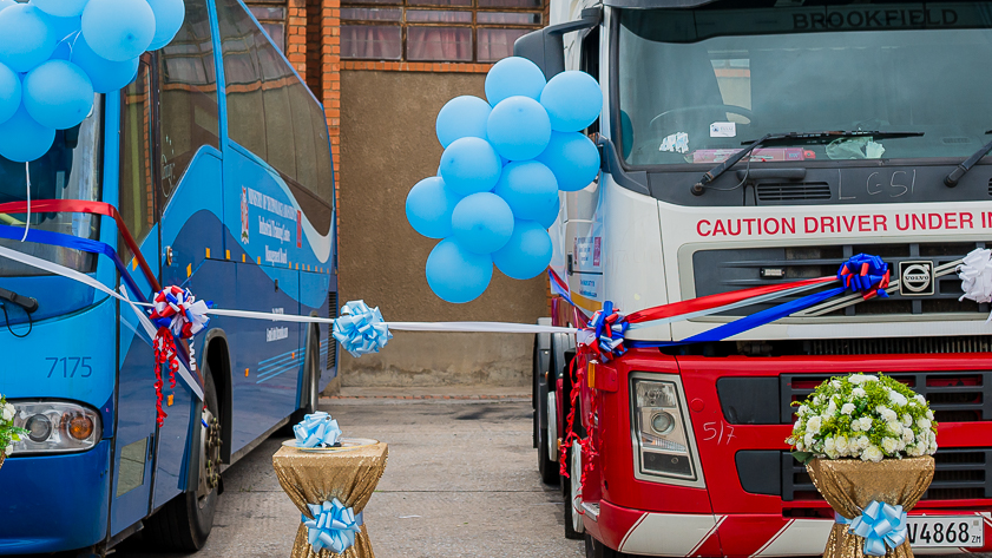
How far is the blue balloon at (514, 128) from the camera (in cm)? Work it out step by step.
Opposite edges: (485, 128), (552, 128)
True size ≈ 24.8 cm
Size in the image = 552 - 485 = 67 px
Focal length ≈ 1440 px
Depth = focal length · true size / size in the image = 1440 · 24.8 / 67 = 533.0 cm
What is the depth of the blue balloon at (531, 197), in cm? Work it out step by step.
Opposite edges: (495, 192), (561, 192)
True size ≈ 25.1 cm
Size in the image = 561 - 495 = 66 px
Depth = focal length · true size / size in the image = 1440 · 25.1 / 66 = 547.6 cm
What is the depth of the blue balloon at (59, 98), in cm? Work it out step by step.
Opposite edges: (24, 93), (95, 93)
True size ≈ 23.9 cm
Size in the image = 95 - 24 = 71 px
Depth = focal length · true size / size in the image = 1440 · 23.9 / 71 = 484.7 cm
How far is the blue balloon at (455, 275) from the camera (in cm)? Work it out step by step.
Opposite edges: (427, 259), (488, 286)
True size ≈ 25.9 cm
Size in the image = √((488 - 427)² + (286 - 259)²) = 67 px
Depth = focal length · true size / size in the image = 1440 · 25.9 / 67 = 556.7 cm
